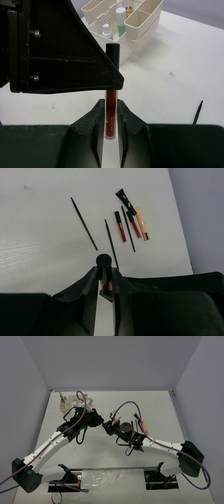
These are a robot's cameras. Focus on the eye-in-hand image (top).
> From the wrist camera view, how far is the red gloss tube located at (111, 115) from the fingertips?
~14 millimeters
